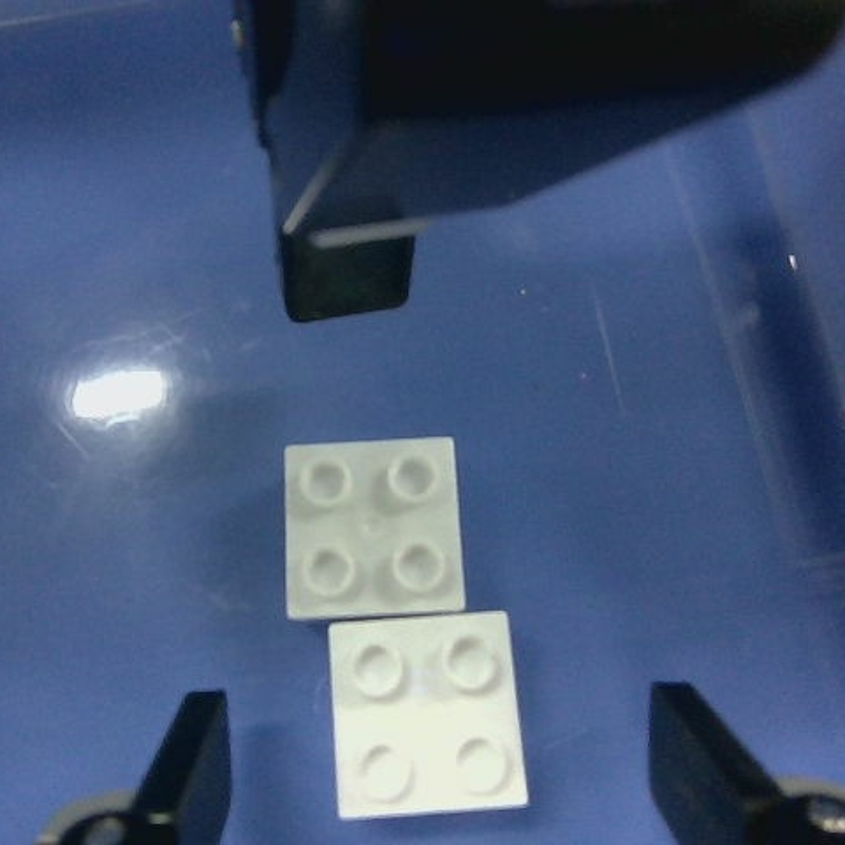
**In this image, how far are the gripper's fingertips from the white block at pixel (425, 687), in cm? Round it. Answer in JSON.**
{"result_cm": 2}

